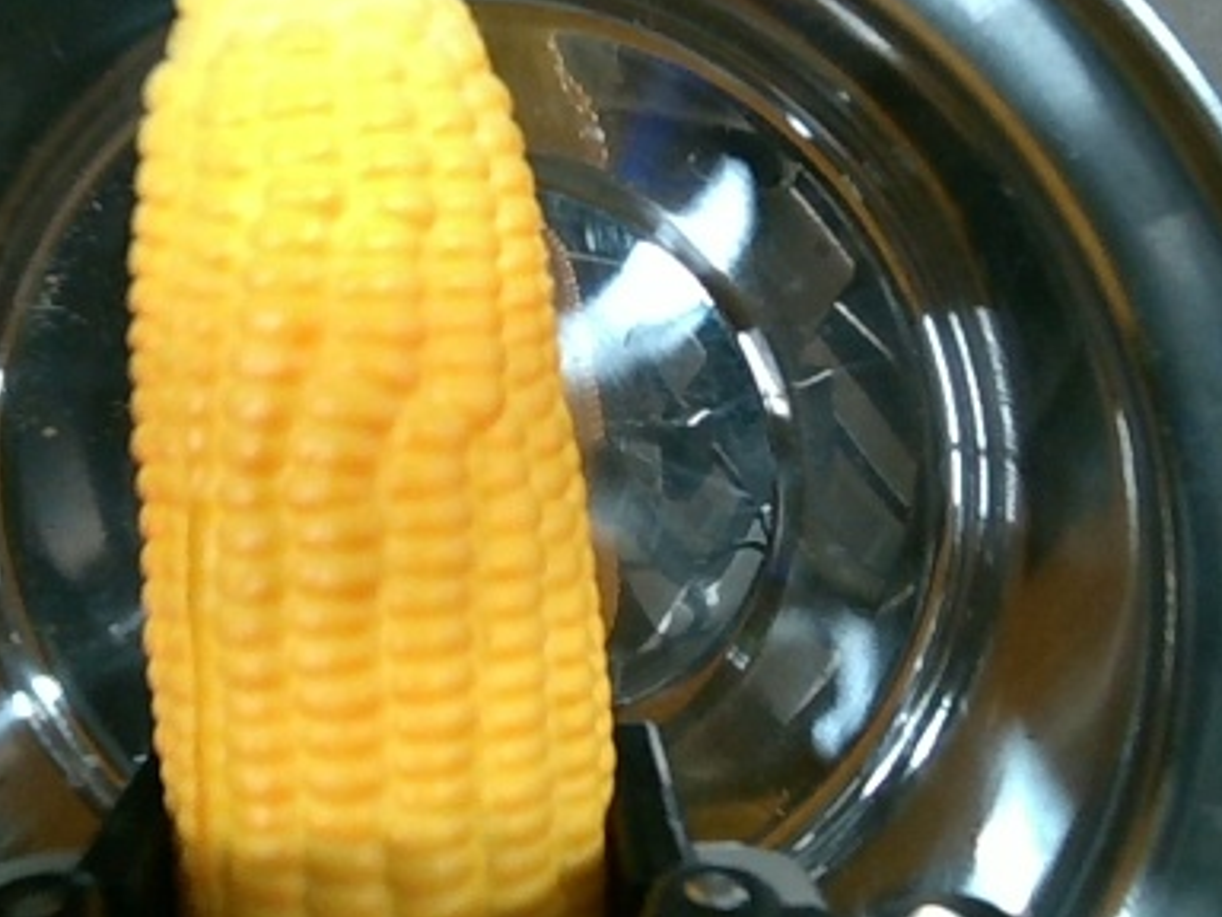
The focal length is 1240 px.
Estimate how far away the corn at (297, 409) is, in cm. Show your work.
Physical size: about 4.6 cm
Edge pixels: (136, 425), (563, 385)
Size in the image = sqrt((563 - 136)^2 + (425 - 385)^2) = 429 px
Distance = focal length * physical size / size in the image = 1240 * 4.6 / 429 = 13.3 cm
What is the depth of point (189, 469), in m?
0.13
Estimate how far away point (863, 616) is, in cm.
22.3
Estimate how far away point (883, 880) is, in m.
0.20
